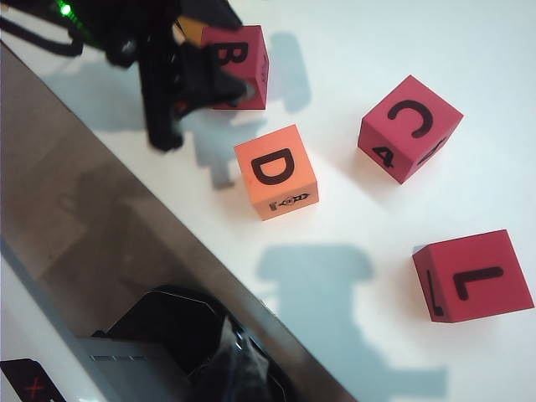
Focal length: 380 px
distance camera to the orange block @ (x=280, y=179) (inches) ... 11.0
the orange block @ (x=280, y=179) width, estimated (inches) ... 2.0
